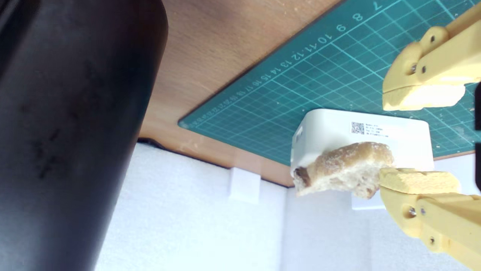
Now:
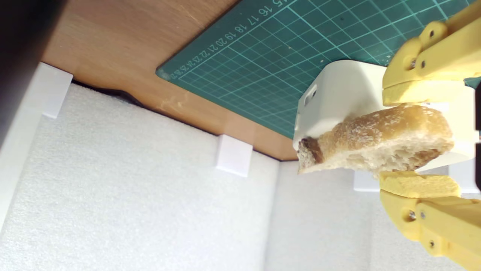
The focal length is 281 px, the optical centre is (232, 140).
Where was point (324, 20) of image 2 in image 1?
[299, 86]
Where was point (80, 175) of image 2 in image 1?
[117, 211]
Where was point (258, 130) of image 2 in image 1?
[263, 161]
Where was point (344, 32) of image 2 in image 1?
[314, 92]
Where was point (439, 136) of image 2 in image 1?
[383, 163]
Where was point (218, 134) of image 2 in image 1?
[229, 168]
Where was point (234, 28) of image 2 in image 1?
[236, 93]
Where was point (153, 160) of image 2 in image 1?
[175, 193]
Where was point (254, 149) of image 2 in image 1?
[262, 179]
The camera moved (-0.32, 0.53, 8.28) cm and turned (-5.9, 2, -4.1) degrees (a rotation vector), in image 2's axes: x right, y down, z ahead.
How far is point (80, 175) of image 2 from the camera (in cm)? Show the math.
Match in image 1: (117, 211)
Lens distortion: small
Corrected for the turn = (117, 211) rotated by (5.9, -2, 4.1) degrees = (104, 173)
Disparity in x = 104 - 80 = 24 px
Pixels from centre = 104 - 232 = -128 px
Depth = (focal length * move right - pixels from centre * move ahead) / disparity = (281 * (-0.32) - (-128) * 8.28) / 24 = (-89.92 - (-1059.84)) / 24 = 969.92 / 24 = 40.4 cm
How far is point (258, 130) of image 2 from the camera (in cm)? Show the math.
Match in image 1: (263, 161)
Lens distortion: small
Corrected for the turn = (263, 161) rotated by (5.9, -2, 4.1) degrees = (252, 134)
Disparity in x = 252 - 258 = -6 px, too small to triangulate
Estimated depth ~ 48.1 cm
